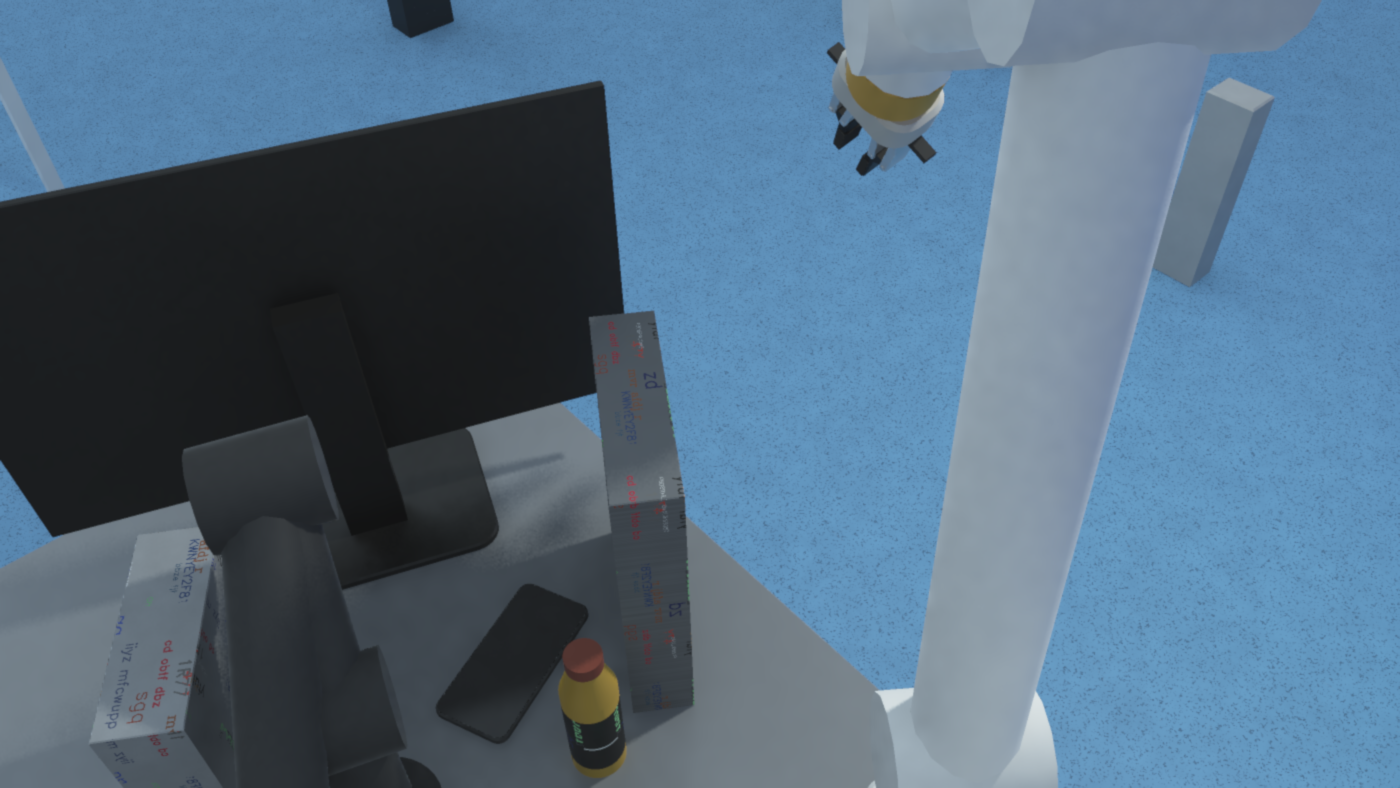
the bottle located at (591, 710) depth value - 87.4 cm.
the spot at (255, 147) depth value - 314.4 cm.
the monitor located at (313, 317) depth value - 93.4 cm.
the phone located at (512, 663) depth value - 101.6 cm.
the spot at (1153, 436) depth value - 233.1 cm.
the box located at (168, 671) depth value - 77.9 cm.
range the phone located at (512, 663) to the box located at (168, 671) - 31.0 cm.
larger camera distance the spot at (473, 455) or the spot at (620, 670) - The spot at (473, 455).
